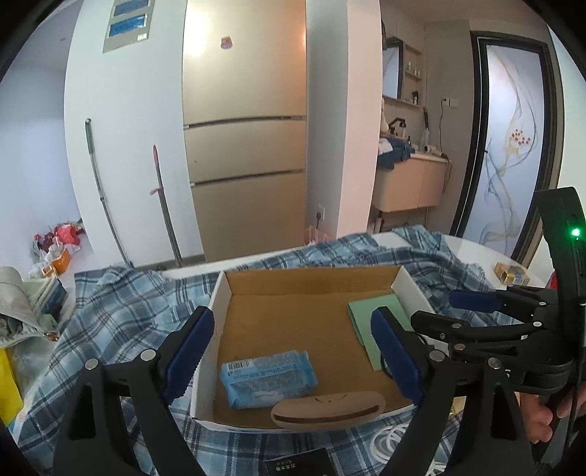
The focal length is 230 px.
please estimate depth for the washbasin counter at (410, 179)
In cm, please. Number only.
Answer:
134.0
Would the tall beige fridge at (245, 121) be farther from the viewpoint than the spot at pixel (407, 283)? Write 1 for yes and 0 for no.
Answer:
1
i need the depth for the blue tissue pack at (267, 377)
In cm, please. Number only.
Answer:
16.8
